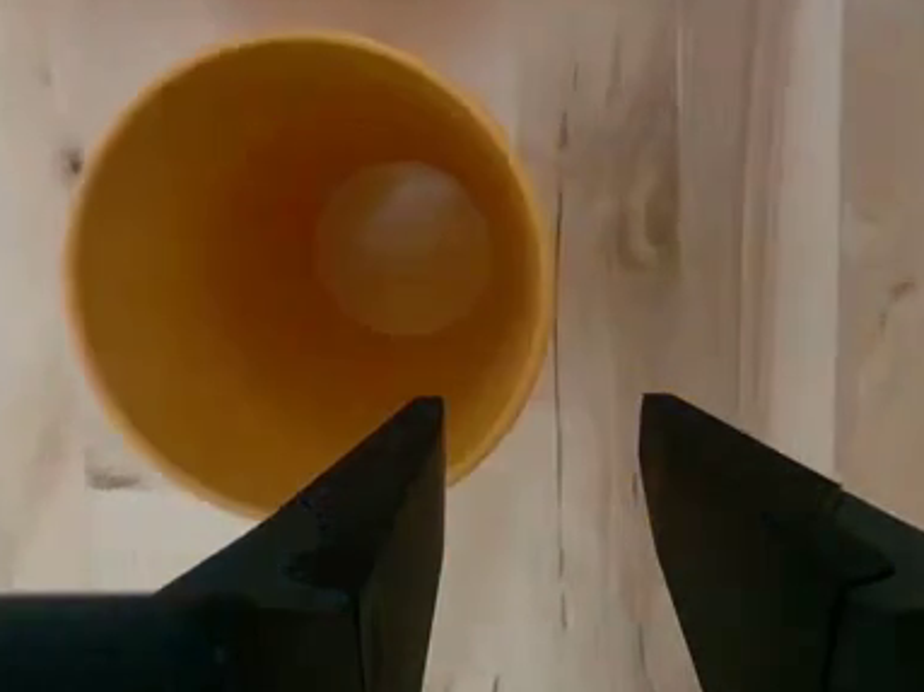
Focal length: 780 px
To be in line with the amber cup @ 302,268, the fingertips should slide 5.8cm to the left.
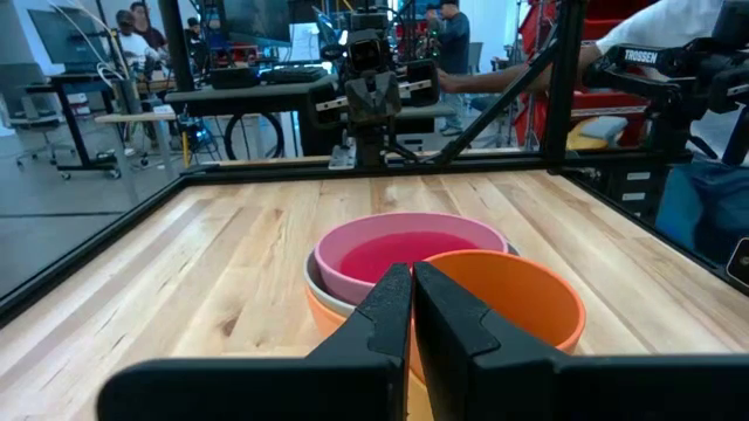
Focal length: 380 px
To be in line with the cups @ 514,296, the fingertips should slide 5.9cm to the right.
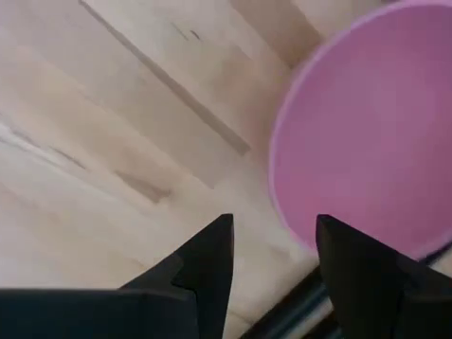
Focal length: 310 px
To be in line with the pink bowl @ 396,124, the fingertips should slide 9.1cm to the right.
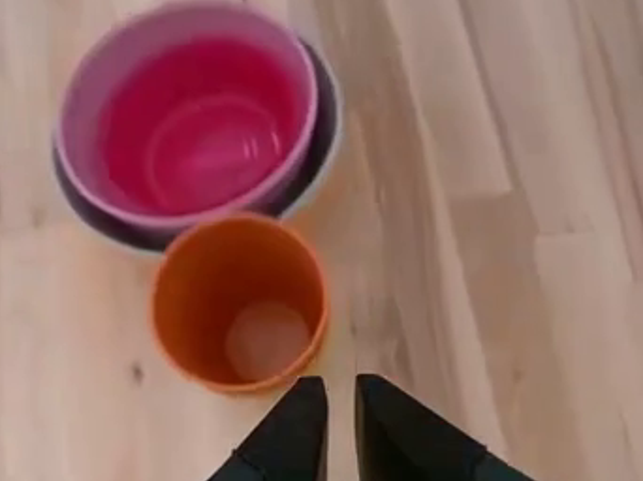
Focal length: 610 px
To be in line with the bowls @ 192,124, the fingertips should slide 7.4cm to the left.
